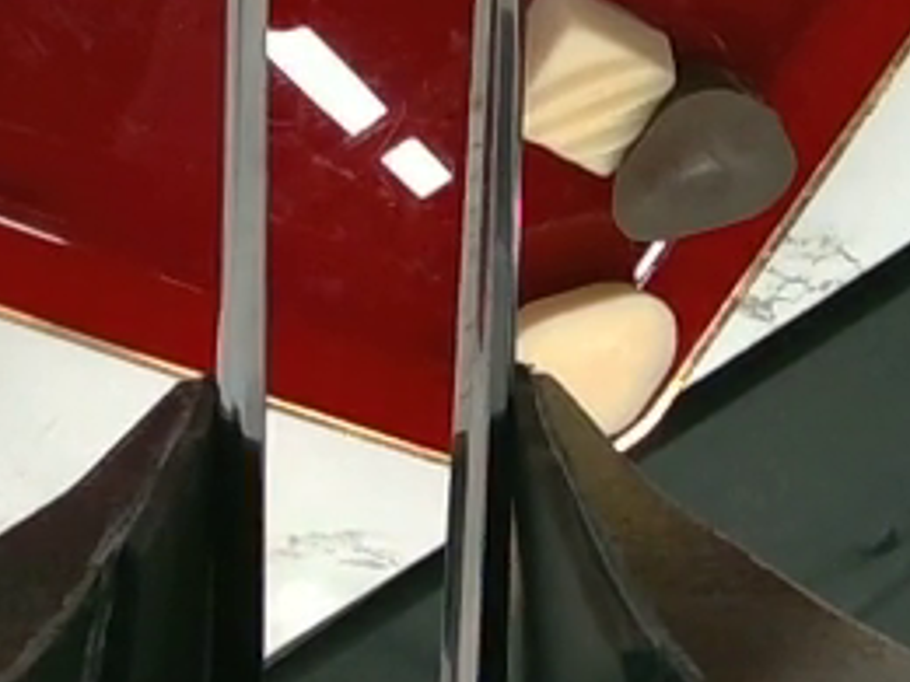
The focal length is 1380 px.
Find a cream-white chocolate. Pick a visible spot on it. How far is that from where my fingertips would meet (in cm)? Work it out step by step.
Where the fingertips would meet: at (361, 404), depth ~ 14.9 cm
Cream-white chocolate: at (603, 68), depth ~ 23.8 cm
Ahead = object depth - fingertip depth = 23.8 - 14.9 = 8.9 cm
Right of the fingertips ~ 4.1 cm
Down from the fingertips ~ -4.7 cm
Straight-line distance = sqrt(ahead**2 + right**2 + down**2) = sqrt(8.9**2 + 4.1**2 + (-4.7)**2) = 10.9 cm
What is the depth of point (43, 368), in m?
0.284
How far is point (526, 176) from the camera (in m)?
0.266
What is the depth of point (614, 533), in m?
0.098
